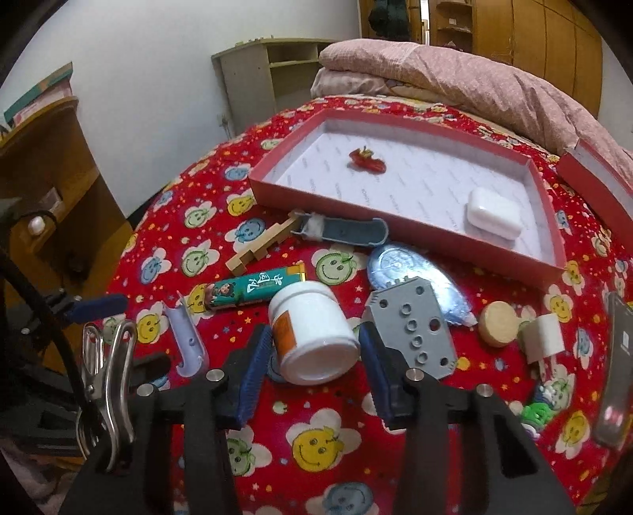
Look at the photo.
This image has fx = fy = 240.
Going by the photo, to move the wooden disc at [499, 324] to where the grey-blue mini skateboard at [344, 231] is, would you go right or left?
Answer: left
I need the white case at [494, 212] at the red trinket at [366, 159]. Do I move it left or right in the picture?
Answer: left
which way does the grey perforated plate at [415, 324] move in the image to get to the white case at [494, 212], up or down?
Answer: up
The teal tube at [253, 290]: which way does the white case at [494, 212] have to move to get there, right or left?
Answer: left
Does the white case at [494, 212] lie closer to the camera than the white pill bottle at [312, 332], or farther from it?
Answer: farther
